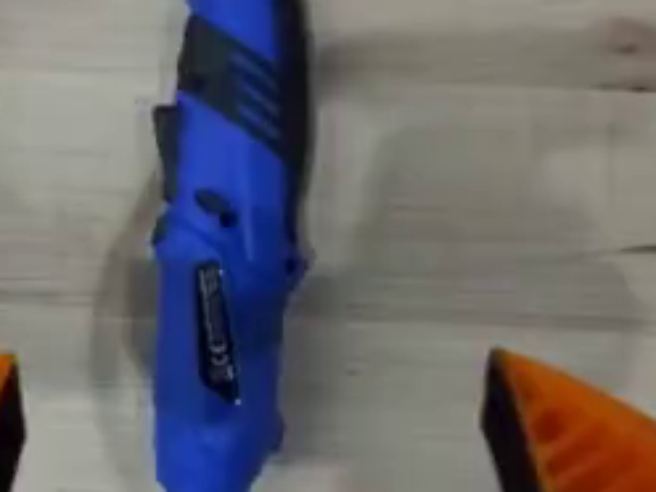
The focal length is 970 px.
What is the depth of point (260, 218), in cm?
33.6
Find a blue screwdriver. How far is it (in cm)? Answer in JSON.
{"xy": [234, 128], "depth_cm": 33.1}
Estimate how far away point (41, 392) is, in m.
0.387
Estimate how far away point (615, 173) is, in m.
0.367
